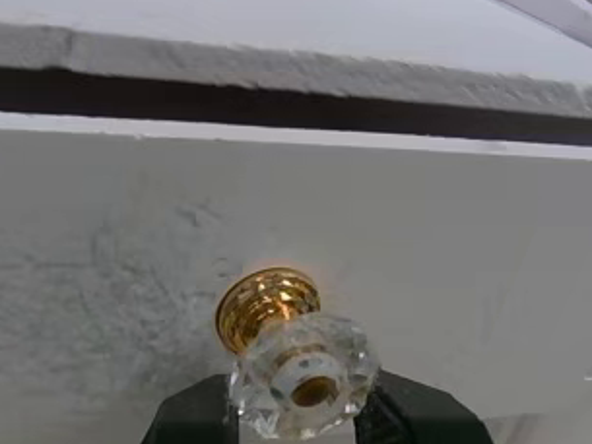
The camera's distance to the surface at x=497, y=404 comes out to 130 mm.
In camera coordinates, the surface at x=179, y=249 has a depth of 91 mm.
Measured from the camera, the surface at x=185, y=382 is 101 mm away.
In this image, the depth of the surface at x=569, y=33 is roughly 154 mm.
